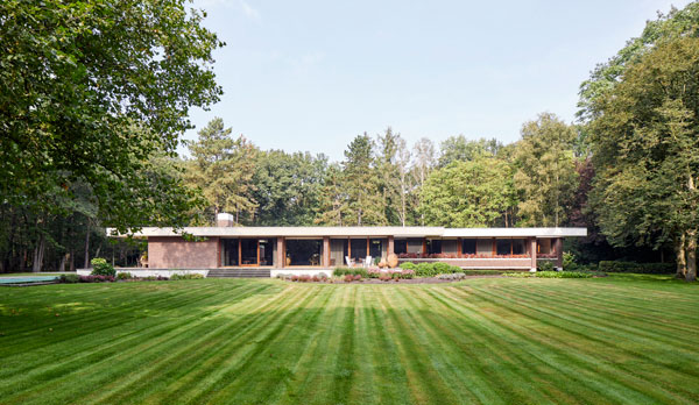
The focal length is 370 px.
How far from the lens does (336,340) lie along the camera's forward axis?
7.54 metres

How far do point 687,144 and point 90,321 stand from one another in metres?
27.9

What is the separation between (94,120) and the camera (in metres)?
7.18

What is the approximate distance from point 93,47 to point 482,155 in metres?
46.1

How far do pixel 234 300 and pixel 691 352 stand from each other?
1198 cm

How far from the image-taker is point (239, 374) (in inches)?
216

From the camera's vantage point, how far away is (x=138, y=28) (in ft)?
31.1

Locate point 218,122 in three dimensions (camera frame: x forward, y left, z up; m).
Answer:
(43.94, 15.67, 9.54)

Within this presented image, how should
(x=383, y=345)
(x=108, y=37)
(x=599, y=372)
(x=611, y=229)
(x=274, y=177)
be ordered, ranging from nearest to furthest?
(x=599, y=372) < (x=383, y=345) < (x=108, y=37) < (x=611, y=229) < (x=274, y=177)

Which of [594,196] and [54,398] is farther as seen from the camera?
[594,196]

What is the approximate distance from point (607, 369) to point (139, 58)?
502 inches

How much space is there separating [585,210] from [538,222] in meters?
10.5

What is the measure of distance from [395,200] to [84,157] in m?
38.9

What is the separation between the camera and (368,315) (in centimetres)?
1024

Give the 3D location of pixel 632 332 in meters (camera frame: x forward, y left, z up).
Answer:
(8.25, -6.34, -2.92)

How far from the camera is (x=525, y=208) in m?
36.8

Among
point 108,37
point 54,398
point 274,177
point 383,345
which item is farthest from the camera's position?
point 274,177

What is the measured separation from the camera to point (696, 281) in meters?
21.9

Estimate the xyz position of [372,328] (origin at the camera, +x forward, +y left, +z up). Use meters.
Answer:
(8.66, -0.54, -2.98)

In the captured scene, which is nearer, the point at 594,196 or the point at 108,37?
the point at 108,37

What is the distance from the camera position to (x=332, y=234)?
25.1 metres

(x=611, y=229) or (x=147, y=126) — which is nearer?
(x=147, y=126)

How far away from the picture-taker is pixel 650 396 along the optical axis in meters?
4.78
